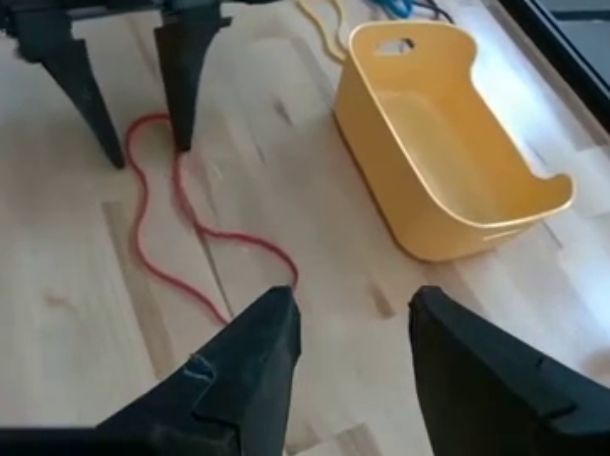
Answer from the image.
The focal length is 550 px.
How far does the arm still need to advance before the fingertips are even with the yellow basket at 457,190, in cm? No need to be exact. That'd be 26 cm.
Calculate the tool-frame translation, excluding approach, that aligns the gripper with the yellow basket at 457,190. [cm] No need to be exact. Move the gripper 9 cm right and 6 cm down.
